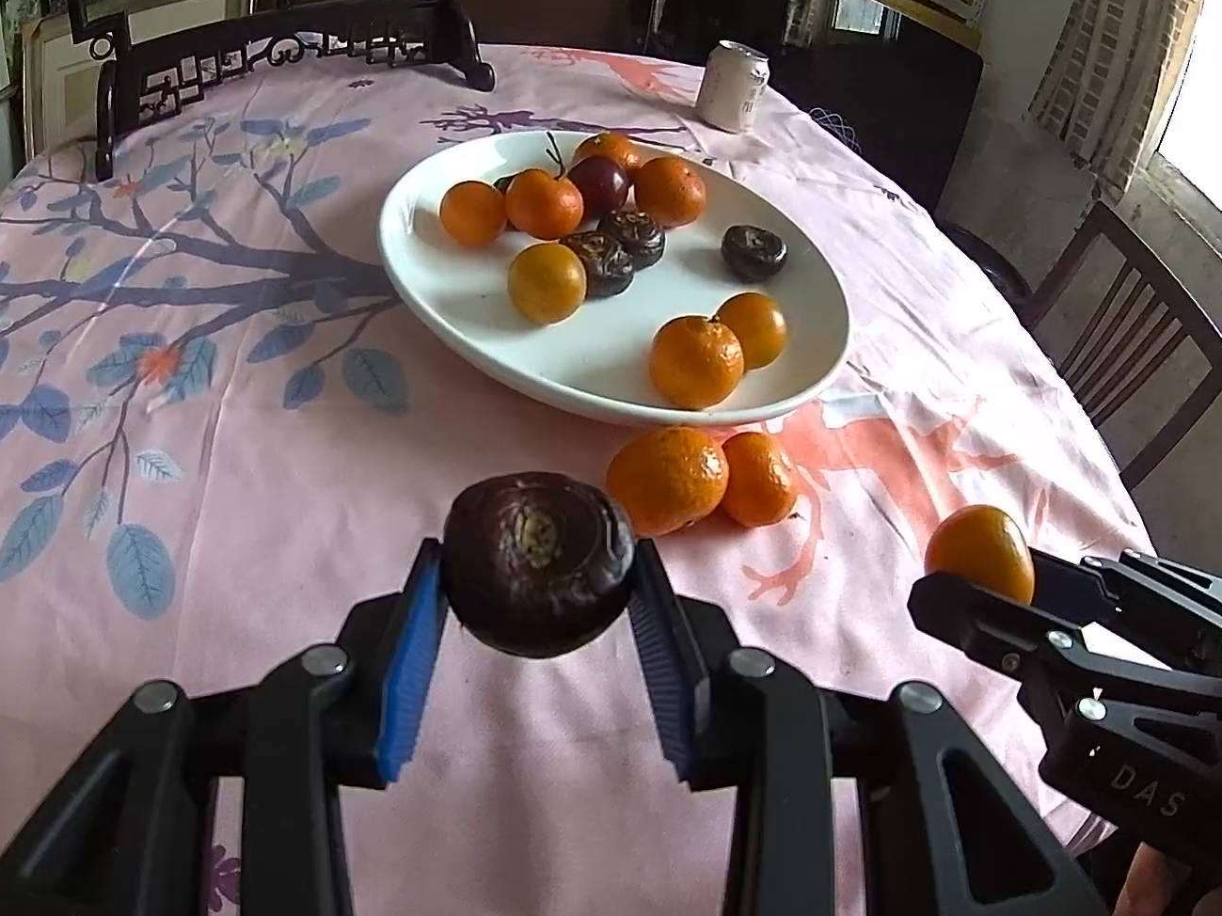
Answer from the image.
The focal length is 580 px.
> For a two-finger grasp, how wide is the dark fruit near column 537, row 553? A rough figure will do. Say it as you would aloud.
thirty-eight millimetres
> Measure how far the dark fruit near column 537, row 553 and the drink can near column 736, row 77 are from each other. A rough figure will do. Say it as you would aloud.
five hundred forty-six millimetres
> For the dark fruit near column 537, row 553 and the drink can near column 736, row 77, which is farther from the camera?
the drink can
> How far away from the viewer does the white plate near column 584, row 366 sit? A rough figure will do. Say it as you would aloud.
two hundred fifty-seven millimetres
